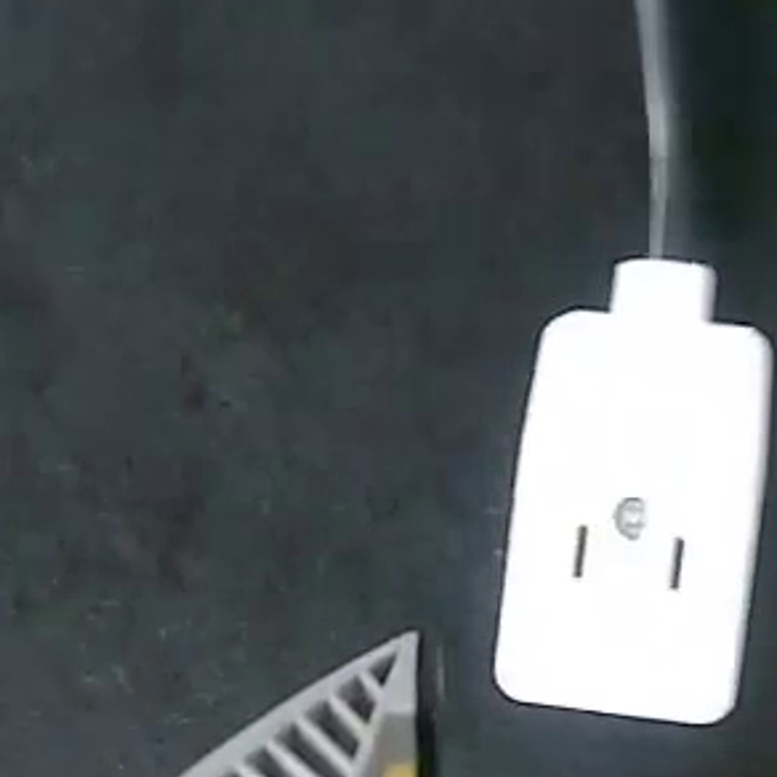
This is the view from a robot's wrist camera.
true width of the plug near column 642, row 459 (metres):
0.030
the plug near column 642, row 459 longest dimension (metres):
0.057
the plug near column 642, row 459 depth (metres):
0.149
